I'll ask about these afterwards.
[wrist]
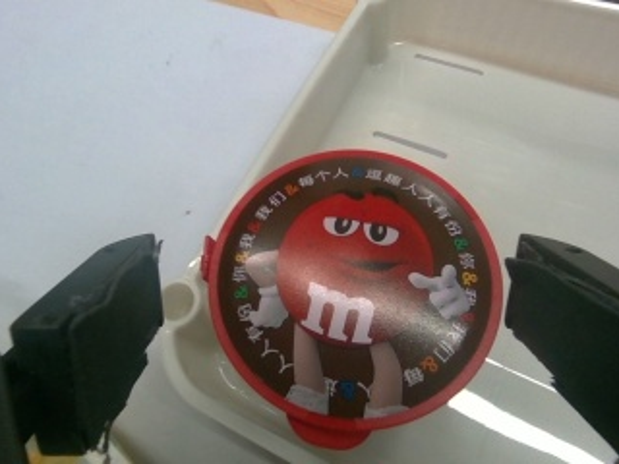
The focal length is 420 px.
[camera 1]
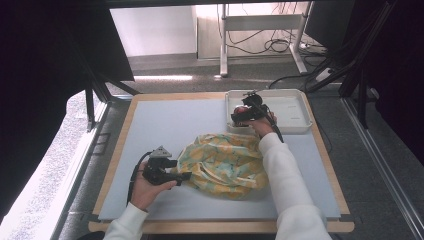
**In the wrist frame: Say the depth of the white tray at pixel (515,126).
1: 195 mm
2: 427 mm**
1

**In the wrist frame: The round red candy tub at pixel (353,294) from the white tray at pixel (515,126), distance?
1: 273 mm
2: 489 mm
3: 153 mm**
3

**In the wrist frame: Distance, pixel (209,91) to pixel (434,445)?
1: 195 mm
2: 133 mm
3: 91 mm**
1

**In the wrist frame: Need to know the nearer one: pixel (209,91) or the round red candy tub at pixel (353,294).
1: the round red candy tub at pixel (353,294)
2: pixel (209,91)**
1

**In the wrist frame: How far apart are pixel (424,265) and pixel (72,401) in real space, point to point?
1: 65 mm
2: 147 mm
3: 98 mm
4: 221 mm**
1

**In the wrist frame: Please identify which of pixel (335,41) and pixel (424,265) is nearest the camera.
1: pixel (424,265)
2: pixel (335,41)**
1

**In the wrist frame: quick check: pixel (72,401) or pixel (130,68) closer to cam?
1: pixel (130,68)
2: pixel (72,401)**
2

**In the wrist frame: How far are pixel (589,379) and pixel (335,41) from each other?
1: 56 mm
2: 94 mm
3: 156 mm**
3

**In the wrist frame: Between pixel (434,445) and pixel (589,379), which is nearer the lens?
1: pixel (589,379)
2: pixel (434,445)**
1

